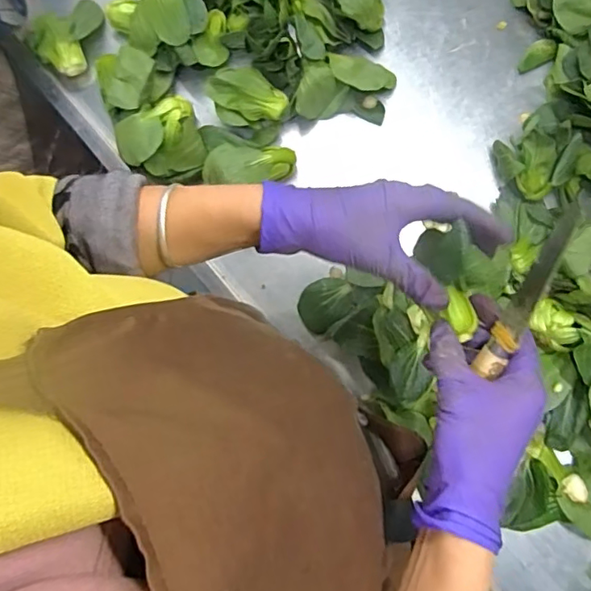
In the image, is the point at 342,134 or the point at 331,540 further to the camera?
the point at 342,134

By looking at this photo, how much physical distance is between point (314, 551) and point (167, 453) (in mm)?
96

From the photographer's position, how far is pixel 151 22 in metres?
0.596

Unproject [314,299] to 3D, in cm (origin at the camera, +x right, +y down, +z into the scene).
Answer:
(2.3, 0.1, 57.3)

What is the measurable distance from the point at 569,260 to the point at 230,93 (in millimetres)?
396

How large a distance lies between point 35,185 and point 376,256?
24.0cm

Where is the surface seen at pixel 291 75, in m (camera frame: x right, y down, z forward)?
(-0.004, -0.251, 0.574)

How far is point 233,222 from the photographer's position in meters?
0.371

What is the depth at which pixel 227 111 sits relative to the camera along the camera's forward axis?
0.564 m

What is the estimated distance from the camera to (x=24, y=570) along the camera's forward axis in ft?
0.579

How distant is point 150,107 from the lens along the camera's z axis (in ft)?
1.925

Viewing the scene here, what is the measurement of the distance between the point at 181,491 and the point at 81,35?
1.954ft

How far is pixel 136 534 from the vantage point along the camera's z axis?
18.6 cm

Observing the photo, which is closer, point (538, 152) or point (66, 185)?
point (66, 185)

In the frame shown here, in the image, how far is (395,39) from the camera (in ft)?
1.995

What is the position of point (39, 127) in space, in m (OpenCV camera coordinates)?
(-0.360, -0.244, 0.772)

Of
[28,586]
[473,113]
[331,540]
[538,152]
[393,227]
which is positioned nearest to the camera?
[28,586]

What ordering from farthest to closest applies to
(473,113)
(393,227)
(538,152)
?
(473,113)
(538,152)
(393,227)

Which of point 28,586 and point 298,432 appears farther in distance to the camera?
point 298,432

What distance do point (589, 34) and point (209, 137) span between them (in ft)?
1.488

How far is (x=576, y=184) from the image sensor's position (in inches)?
20.86

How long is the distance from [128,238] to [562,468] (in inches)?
18.42

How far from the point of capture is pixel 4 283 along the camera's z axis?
21.2 cm
